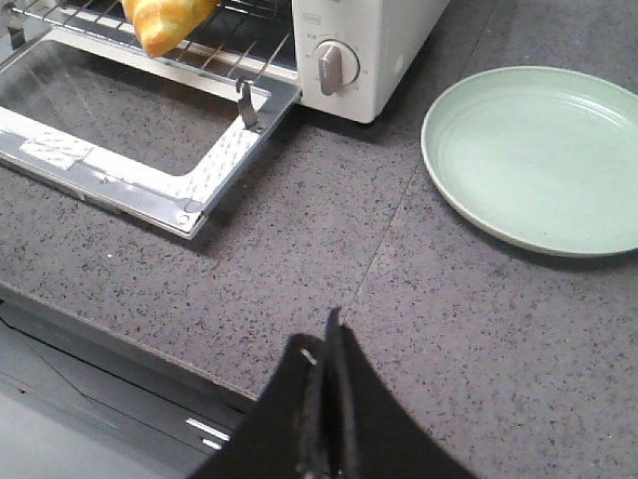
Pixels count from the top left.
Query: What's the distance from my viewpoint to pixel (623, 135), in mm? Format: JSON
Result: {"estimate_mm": 432}
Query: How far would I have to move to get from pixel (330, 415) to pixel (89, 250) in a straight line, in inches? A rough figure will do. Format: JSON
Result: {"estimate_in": 13}
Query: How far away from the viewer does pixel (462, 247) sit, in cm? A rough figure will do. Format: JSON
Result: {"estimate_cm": 39}
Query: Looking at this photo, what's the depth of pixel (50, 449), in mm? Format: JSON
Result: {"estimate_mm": 1009}
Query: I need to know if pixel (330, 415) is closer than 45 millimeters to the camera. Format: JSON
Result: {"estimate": false}
